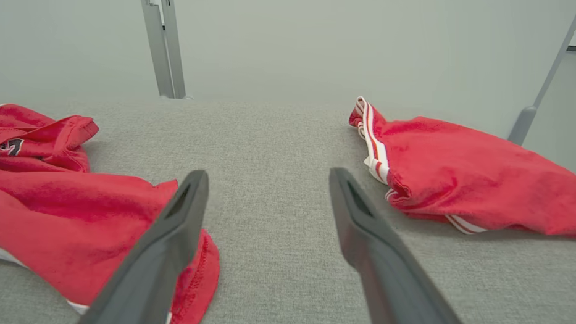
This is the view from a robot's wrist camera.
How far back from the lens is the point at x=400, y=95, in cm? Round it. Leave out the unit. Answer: 83
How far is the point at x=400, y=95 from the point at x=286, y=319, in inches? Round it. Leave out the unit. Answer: 30
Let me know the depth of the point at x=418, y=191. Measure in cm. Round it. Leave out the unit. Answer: 24
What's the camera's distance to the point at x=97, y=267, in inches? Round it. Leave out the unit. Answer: 7
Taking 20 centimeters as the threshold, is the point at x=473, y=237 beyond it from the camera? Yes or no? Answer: yes
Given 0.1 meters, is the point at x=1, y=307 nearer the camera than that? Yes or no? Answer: no
